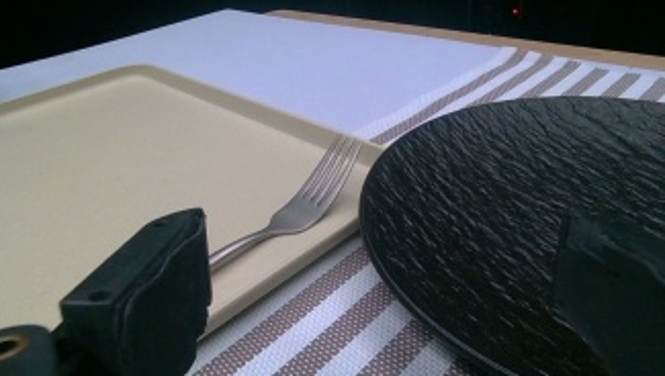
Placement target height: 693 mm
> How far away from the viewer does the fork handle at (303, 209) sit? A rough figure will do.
230 millimetres
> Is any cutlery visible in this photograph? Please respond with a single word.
Yes
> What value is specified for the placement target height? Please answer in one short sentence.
The specified placement target height is 693 mm.
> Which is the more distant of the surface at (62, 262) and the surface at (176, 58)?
the surface at (176, 58)
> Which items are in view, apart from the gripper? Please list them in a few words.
Tray, fork, black plate, striped cloth or mat, white sheet, table
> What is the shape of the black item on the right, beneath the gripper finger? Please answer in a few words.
Round and flat
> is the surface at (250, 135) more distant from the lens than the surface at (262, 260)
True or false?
true
